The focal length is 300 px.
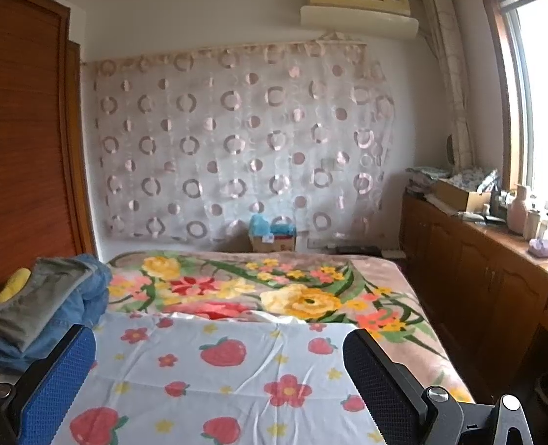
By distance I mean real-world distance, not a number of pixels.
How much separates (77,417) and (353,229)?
211.8 centimetres

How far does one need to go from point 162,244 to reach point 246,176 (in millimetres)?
849

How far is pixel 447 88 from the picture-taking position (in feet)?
5.672

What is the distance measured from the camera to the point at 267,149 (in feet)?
6.904

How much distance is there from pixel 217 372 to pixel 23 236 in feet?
3.289

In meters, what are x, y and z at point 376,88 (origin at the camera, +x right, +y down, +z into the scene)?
(0.776, -0.966, 1.973)

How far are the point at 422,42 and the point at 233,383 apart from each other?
256.1 cm

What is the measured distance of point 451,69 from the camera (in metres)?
1.611

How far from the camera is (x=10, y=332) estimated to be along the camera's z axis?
1.057 feet

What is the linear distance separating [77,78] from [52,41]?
3.229 feet

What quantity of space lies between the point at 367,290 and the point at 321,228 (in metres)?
1.003

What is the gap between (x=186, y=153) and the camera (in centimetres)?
208.4

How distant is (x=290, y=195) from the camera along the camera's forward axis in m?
2.199

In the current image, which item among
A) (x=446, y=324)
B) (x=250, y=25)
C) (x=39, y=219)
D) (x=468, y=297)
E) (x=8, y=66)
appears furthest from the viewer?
(x=250, y=25)

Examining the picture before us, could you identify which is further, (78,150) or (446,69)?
(78,150)

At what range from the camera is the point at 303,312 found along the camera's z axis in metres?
1.088

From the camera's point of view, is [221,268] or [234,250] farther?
[234,250]

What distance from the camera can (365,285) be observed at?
1.298 metres

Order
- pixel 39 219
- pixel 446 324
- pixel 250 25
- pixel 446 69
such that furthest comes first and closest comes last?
pixel 250 25 → pixel 446 69 → pixel 446 324 → pixel 39 219

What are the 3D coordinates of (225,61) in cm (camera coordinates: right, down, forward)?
(-29.9, -115.6, 191.8)

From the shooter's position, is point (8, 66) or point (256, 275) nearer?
point (8, 66)

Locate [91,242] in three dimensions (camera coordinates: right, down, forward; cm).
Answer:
(-146.4, 14.8, 212.9)

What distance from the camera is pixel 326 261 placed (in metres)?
1.535
